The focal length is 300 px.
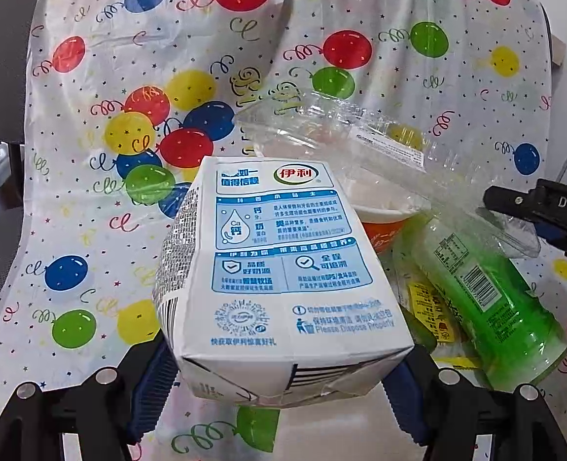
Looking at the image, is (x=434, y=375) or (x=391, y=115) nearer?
(x=434, y=375)

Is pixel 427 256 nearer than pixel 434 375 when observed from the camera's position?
No

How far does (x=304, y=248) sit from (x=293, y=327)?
30 mm

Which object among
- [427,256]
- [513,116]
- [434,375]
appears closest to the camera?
[434,375]

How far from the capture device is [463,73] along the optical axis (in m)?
0.275

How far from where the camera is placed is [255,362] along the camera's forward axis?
0.069 meters

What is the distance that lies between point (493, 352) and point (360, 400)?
3.84 inches

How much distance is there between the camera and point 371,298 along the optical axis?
87 millimetres

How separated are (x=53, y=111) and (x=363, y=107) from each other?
331 mm

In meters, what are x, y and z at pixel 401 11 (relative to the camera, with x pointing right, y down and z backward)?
(0.126, -0.232, -0.243)

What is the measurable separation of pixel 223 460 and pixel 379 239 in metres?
0.175

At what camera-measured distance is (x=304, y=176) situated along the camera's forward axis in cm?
13.1

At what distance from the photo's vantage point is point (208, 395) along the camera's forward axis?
3.34 inches

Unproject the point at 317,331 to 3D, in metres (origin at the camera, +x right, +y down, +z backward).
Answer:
(0.009, 0.027, -0.077)

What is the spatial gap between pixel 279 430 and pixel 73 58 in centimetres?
37.3

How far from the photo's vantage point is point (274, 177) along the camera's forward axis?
13.0 cm

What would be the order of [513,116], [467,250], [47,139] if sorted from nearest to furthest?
[467,250] < [47,139] < [513,116]

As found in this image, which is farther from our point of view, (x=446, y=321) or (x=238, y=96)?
(x=238, y=96)

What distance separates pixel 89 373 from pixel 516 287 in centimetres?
30.3

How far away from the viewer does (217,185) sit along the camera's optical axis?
12.5 cm

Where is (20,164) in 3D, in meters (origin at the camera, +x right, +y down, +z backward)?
(-0.382, -0.100, -0.312)

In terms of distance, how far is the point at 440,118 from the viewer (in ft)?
0.980

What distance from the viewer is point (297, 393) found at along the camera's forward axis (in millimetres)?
84
